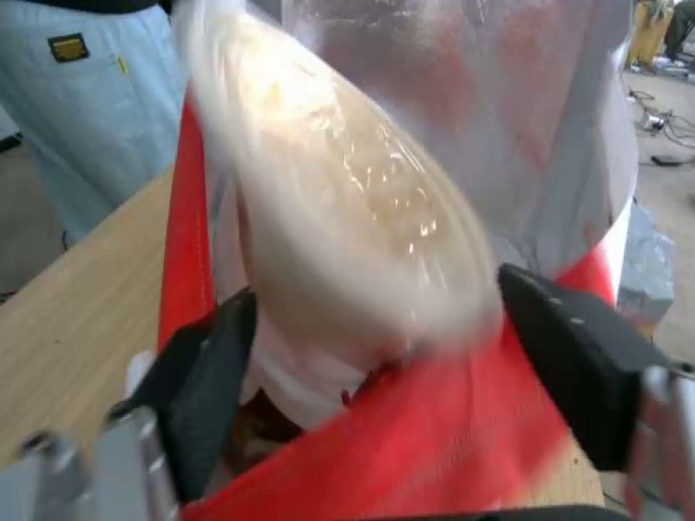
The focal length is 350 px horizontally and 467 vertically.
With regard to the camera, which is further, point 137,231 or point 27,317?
point 137,231

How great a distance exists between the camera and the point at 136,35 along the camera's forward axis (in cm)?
66.9

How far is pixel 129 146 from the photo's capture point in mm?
717

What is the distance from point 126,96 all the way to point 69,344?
0.456 meters

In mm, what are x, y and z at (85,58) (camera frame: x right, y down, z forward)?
(-466, -275, 617)

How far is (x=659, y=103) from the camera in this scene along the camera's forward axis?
2.922m

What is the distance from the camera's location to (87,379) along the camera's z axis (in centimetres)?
35.0

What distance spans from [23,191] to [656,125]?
4.072 meters

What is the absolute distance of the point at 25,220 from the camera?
157.4 centimetres

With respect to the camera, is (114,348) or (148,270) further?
(148,270)

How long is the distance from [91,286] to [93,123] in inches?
13.97

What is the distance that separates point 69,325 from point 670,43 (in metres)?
4.610

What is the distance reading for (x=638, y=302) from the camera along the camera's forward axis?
1107mm

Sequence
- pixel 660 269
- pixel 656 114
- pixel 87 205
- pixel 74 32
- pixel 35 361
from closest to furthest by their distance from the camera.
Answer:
pixel 35 361
pixel 74 32
pixel 87 205
pixel 660 269
pixel 656 114

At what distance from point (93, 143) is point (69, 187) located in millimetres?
153

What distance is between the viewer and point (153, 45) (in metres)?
0.700

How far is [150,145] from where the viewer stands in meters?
0.747

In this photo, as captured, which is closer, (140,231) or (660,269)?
(140,231)

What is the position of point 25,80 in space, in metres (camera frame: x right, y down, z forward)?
(-0.549, -0.236, 0.593)

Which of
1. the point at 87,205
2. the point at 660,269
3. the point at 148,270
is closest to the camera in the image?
the point at 148,270

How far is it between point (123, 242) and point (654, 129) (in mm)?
3418

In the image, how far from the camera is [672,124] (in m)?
2.658

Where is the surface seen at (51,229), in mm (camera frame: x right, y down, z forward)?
(-1322, -119, 1553)
